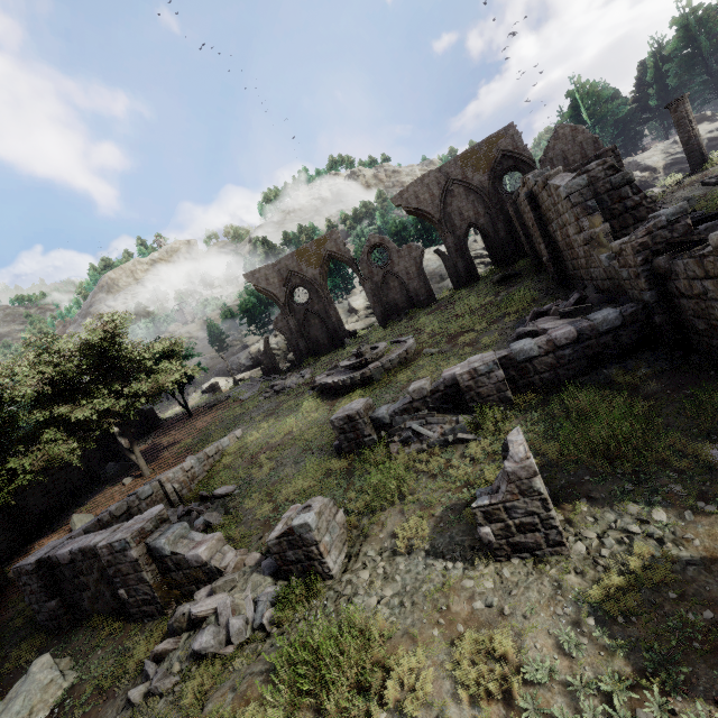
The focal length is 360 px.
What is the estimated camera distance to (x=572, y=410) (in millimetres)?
9219

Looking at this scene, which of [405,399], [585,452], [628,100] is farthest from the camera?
[628,100]

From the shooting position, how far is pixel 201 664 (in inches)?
262

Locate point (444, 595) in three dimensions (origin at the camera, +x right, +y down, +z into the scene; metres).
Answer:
(1.52, 4.20, 6.38)

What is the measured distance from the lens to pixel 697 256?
7.28 meters

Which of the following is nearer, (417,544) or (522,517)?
(522,517)

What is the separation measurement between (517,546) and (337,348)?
2796cm

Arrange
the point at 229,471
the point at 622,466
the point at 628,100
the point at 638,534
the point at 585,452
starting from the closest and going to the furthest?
the point at 638,534, the point at 622,466, the point at 585,452, the point at 229,471, the point at 628,100

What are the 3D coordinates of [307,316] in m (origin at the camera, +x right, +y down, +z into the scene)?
(-4.80, -3.96, 33.75)

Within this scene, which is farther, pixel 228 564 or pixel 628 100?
pixel 628 100

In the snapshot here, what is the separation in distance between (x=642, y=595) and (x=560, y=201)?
1376cm

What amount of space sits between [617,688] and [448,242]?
96.7ft

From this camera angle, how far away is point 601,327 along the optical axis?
9938 mm

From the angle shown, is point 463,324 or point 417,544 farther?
point 463,324

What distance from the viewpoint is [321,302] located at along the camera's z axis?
109 feet

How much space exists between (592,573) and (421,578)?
2.90 meters

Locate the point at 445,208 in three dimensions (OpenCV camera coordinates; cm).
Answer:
(724, -1256, 2988)

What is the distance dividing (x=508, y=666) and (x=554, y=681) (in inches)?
22.7

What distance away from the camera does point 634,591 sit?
5.31 metres

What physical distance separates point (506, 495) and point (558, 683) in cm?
245

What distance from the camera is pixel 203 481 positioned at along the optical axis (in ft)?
55.3

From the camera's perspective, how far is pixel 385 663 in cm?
528

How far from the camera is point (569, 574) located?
5.88 meters
